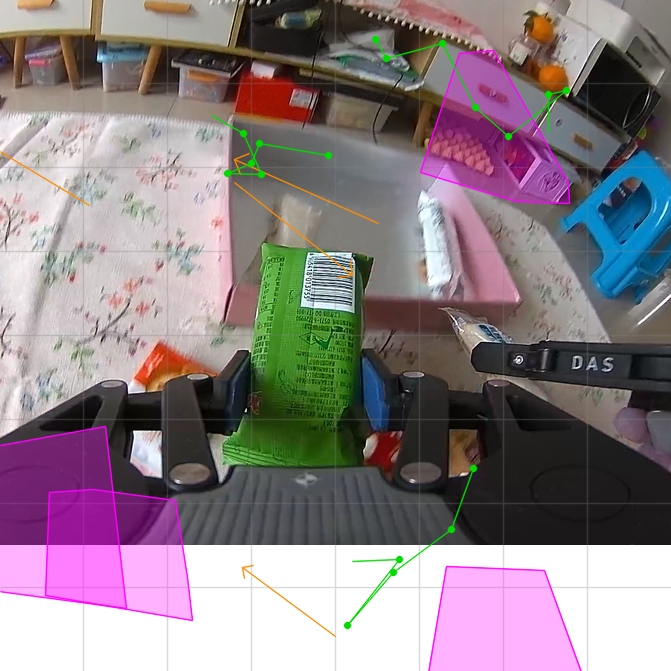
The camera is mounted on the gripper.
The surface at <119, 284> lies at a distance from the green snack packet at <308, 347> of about 17.5 cm.
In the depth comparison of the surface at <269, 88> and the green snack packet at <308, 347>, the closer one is the green snack packet at <308, 347>.
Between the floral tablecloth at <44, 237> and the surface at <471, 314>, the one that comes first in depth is the floral tablecloth at <44, 237>.
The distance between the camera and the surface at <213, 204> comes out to 32.6 cm.
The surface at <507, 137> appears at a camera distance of 143.9 cm.
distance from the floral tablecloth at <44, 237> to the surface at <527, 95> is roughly 132.5 cm
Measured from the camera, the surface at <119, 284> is 24.6 cm away.
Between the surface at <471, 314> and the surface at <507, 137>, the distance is 140.5 cm.
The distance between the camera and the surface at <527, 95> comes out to 108.4 cm.
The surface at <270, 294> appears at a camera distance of 15.9 cm.
